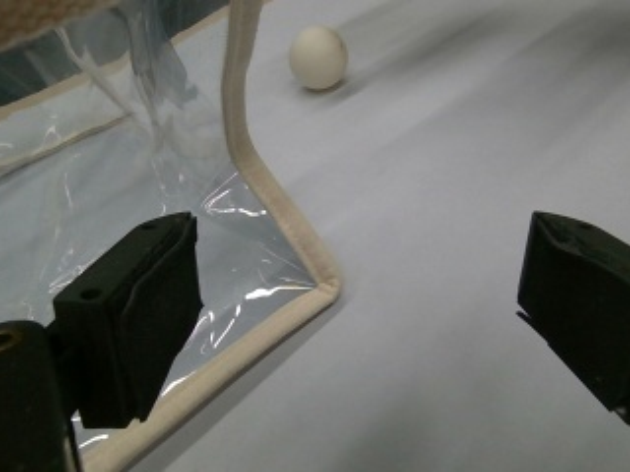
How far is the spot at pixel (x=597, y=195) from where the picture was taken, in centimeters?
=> 18.6 cm.
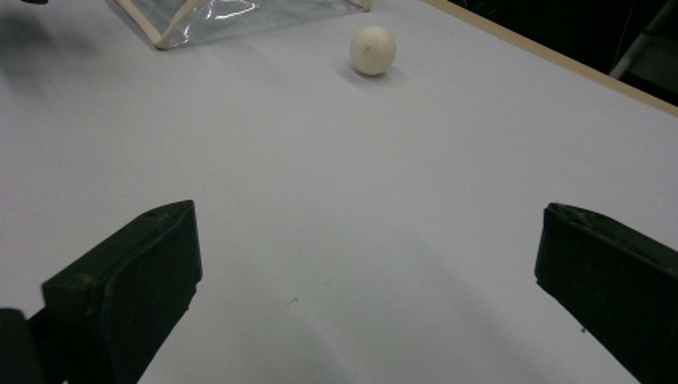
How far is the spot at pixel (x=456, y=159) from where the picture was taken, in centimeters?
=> 24.4 cm.
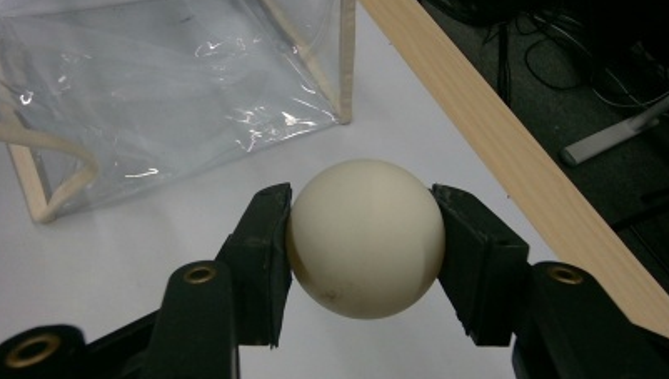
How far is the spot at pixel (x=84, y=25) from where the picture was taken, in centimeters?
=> 32.3 cm.
